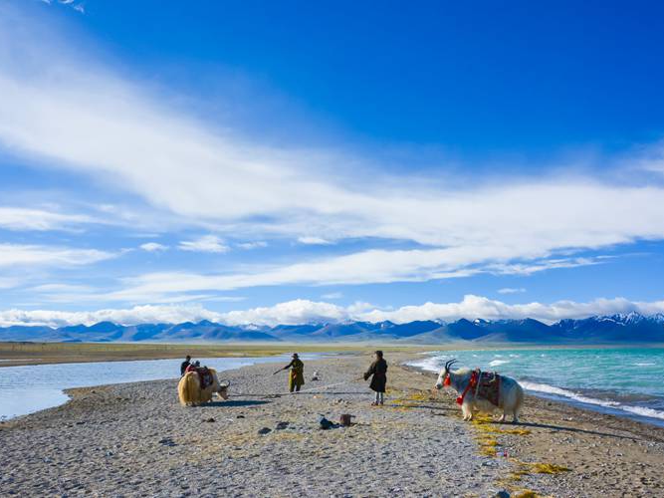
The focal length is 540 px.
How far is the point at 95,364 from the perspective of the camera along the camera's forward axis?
61.6 meters

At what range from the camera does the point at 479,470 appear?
9995 millimetres

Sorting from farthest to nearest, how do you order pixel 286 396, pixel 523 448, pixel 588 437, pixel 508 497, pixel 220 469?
pixel 286 396, pixel 588 437, pixel 523 448, pixel 220 469, pixel 508 497

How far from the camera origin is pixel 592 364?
222ft

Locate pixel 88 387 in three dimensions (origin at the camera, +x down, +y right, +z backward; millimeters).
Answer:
(7890, -13827, -30228)

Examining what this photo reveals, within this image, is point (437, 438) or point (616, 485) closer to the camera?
point (616, 485)

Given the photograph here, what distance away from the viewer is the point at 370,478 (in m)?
9.36

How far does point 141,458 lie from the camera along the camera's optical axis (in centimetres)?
1128

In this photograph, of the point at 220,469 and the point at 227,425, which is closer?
the point at 220,469

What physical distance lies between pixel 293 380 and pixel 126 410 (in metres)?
7.56

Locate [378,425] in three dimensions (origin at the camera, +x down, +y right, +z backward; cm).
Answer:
(484, 128, -1467)

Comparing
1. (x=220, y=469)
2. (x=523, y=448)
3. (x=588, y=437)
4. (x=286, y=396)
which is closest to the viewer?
(x=220, y=469)

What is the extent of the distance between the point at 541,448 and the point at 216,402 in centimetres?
1265

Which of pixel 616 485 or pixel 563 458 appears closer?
pixel 616 485

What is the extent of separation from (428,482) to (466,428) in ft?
19.8

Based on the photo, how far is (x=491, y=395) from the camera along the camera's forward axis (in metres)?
16.1

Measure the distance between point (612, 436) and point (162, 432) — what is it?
1255 centimetres

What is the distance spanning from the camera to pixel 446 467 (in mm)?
10130

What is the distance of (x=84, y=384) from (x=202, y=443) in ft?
82.2

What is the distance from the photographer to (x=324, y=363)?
6442 cm

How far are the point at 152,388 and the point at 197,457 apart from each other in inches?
722

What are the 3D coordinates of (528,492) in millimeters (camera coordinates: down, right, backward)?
(3855, 3100, -8507)

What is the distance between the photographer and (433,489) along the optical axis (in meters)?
8.70
